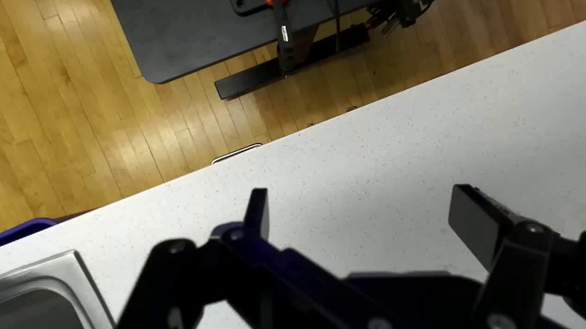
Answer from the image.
the spot at pixel (126,49) camera distance = 130.8 centimeters
the spot at pixel (93,309)–the spot at pixel (235,233) distance = 54.9 centimeters
less depth (the spot at pixel (235,233) vs the spot at pixel (98,15)) = The spot at pixel (235,233)
lens-to-spot at pixel (93,309) distance = 53.2 centimeters
distance camera to the spot at pixel (568,183) = 54.0 centimeters
the spot at pixel (199,66) depth value = 46.5 centimeters
the spot at pixel (519,65) camera range = 51.6 centimeters
